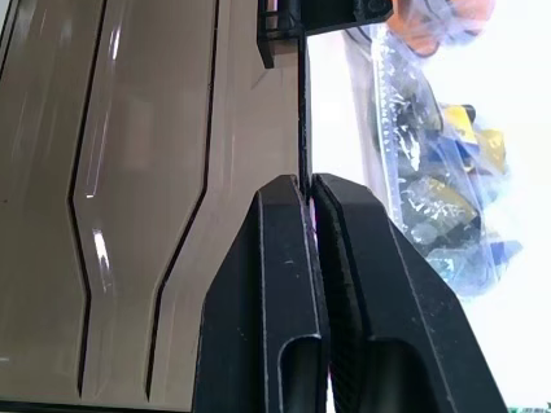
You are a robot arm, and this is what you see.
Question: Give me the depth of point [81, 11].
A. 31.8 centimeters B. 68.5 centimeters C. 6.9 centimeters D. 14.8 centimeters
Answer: D.

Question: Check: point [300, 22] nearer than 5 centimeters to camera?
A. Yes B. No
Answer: B.

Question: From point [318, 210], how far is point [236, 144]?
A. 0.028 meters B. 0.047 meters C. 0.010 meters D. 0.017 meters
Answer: B.

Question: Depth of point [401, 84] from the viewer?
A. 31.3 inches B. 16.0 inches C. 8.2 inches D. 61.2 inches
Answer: B.

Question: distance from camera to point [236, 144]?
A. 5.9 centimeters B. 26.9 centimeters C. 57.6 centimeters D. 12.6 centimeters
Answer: D.

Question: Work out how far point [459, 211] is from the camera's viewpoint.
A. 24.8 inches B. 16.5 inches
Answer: B.

